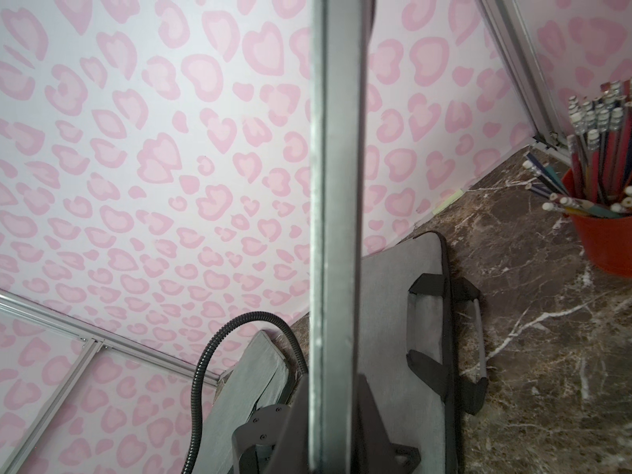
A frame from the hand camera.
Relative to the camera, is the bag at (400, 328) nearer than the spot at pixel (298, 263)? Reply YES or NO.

YES

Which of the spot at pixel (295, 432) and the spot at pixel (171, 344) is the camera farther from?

The farther one is the spot at pixel (171, 344).

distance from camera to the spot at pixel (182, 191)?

It's about 24.0 in away.

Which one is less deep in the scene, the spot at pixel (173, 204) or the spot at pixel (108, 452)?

The spot at pixel (173, 204) sits closer.

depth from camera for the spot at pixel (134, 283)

Its depth is about 29.8 in.

